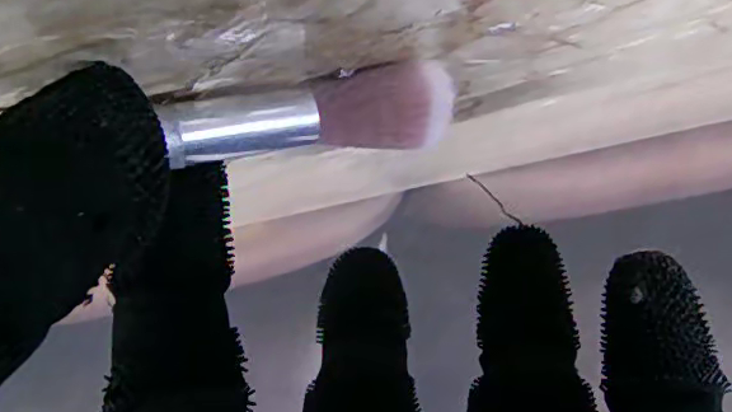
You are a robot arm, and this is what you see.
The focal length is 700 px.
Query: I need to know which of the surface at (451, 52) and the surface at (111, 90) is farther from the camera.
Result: the surface at (451, 52)
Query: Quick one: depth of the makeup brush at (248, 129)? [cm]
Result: about 11.9 centimeters
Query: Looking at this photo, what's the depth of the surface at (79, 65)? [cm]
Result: about 9.4 centimeters
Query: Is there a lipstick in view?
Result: no
